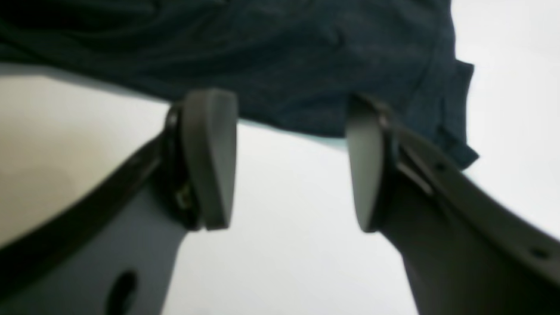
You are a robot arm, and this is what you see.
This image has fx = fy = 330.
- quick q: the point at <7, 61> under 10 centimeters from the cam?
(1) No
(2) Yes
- 1
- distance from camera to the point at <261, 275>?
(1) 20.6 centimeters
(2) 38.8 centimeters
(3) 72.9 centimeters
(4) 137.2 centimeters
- 1
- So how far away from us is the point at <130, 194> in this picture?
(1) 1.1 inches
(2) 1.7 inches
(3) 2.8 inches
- 3
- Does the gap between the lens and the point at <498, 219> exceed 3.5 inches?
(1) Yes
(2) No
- 2
